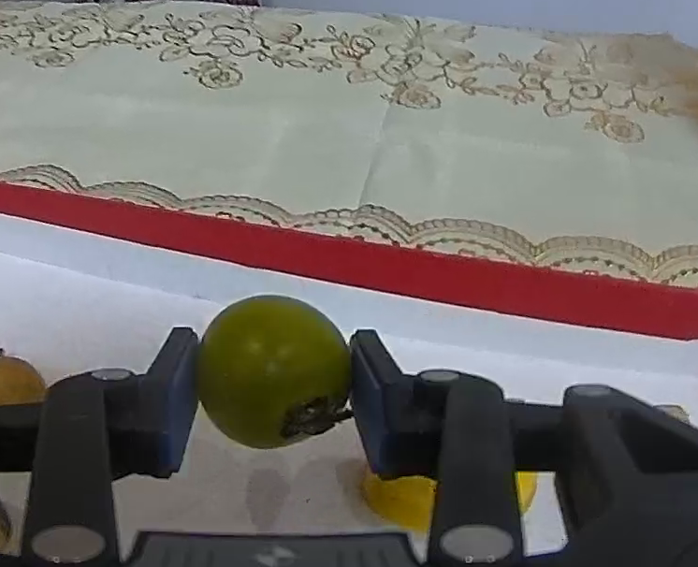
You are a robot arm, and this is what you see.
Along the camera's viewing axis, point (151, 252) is 250 mm out.
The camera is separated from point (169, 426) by 94 mm.
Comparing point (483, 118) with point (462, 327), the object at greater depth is point (483, 118).
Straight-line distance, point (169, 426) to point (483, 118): 316 mm.
